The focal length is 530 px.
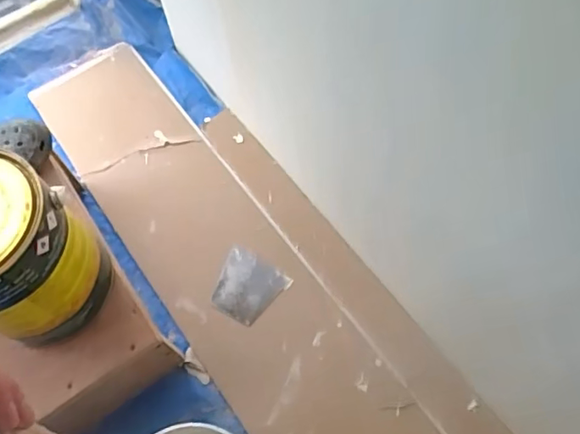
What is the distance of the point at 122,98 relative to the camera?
103.5 centimetres

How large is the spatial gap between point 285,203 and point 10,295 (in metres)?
0.497

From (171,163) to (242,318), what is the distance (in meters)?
0.317

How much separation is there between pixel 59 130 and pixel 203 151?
0.299 m

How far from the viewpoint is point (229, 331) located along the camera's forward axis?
835 mm

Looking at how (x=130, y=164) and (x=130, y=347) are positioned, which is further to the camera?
(x=130, y=164)

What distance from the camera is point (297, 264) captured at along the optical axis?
0.862 m

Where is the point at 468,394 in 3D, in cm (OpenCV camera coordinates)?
(26.0, 25.9, 77.9)

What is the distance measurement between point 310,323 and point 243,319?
106 millimetres

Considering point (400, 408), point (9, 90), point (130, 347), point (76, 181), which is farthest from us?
point (9, 90)

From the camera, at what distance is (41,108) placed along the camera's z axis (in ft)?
3.420

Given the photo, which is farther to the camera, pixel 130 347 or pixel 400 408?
pixel 400 408

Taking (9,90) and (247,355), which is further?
(9,90)

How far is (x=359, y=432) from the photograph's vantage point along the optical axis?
0.756 meters

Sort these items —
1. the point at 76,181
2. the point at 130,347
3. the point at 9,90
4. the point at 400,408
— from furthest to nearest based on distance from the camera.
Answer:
the point at 9,90 → the point at 76,181 → the point at 400,408 → the point at 130,347

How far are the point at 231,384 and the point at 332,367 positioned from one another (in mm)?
155

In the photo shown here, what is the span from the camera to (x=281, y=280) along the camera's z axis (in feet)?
2.810

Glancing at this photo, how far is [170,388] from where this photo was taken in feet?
2.653

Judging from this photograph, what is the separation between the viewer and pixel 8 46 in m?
1.062

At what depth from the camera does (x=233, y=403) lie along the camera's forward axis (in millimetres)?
795

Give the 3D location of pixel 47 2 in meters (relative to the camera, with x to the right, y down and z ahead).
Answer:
(-0.512, -0.453, 1.126)

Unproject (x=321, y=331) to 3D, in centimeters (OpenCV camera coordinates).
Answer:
(4.9, 17.7, 82.1)

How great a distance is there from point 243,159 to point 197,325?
0.307m
